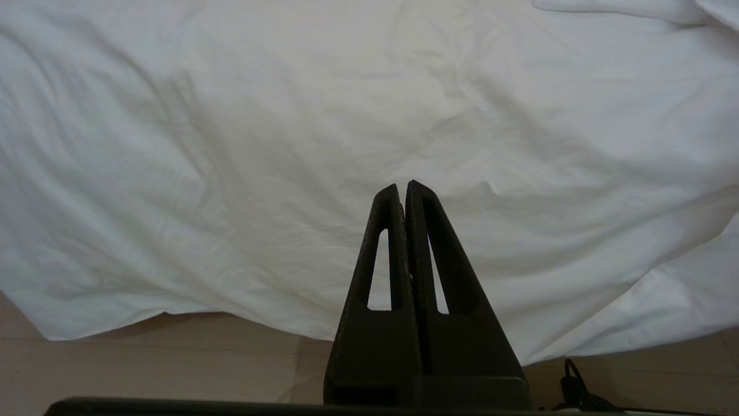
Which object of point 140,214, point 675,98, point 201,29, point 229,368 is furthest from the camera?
point 229,368

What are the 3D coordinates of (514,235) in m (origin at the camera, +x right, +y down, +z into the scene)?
(0.152, 0.025, 0.397)

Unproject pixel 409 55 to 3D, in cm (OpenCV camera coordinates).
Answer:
(4.0, -15.9, 38.6)

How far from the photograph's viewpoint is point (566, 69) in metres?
0.377

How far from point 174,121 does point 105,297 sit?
0.329 m

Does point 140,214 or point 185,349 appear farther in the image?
point 185,349

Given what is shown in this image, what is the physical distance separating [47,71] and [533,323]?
23.51 inches

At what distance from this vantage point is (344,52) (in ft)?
1.266

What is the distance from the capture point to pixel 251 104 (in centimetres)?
38.1

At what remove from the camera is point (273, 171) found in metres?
0.403

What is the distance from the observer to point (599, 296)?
38.3cm

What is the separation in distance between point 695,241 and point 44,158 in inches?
27.36

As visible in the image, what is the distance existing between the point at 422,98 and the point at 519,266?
205 mm

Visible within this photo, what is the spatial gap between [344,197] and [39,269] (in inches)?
18.30

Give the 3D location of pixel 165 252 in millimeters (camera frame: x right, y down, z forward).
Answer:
(-261, 52, 484)

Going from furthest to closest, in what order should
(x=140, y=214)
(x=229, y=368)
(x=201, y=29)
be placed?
1. (x=229, y=368)
2. (x=140, y=214)
3. (x=201, y=29)

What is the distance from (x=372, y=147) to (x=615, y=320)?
0.315 meters

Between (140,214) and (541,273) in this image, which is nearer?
(541,273)

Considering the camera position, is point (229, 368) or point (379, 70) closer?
point (379, 70)

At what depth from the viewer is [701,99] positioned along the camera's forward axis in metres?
0.335

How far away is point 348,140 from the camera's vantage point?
381mm

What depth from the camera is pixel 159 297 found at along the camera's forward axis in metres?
0.547

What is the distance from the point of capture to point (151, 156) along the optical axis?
0.426m
